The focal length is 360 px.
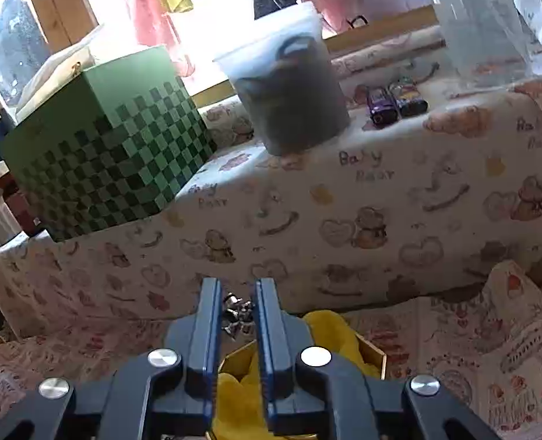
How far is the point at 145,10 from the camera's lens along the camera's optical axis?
629mm

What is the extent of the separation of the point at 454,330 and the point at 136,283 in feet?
1.065

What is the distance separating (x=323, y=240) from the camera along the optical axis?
282 mm

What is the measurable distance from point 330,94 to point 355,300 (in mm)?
177

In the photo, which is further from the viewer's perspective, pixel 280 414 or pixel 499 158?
pixel 499 158

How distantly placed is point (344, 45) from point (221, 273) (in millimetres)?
264

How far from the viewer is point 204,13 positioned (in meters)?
0.657

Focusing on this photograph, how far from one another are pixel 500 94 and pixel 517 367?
7.04 inches

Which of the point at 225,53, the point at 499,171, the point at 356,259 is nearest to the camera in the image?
the point at 499,171

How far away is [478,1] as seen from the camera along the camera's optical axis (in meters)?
0.194

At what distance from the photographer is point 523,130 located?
0.192m

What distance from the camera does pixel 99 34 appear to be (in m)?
0.260

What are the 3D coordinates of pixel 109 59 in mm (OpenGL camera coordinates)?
(-138, 138, -263)

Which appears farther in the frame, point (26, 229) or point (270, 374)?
point (26, 229)

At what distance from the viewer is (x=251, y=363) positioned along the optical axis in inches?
10.01

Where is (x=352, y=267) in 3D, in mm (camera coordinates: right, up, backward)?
(67, -39, -288)

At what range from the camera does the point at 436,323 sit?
0.237 m

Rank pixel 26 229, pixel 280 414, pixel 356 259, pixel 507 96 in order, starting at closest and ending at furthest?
pixel 280 414, pixel 507 96, pixel 356 259, pixel 26 229

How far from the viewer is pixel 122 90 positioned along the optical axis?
25.9 cm

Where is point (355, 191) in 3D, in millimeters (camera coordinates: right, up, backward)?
(61, 20, -252)

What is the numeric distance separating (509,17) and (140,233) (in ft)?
1.226

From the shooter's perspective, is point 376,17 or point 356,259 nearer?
point 356,259

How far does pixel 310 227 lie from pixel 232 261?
0.270ft
